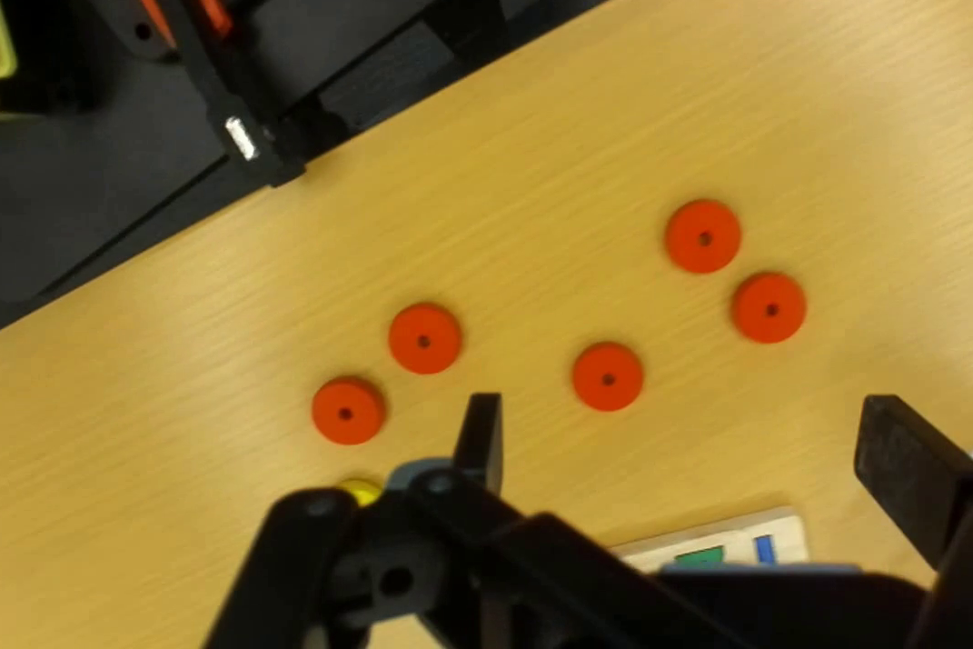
How broad is the orange disc at [609, 368]?
A. 3.7cm B. 6.9cm C. 1.0cm D. 2.0cm
Answer: A
distance camera the round orange block at [346, 402]
A. 16.3cm B. 74.5cm C. 34.8cm D. 7.6cm
Answer: C
2cm of clearance, enough for the round orange block at [346, 402]?
A. No B. Yes
Answer: A
Quick one: is the red-orange disc at [769, 309] under 8.6cm wide?
A. No B. Yes
Answer: B
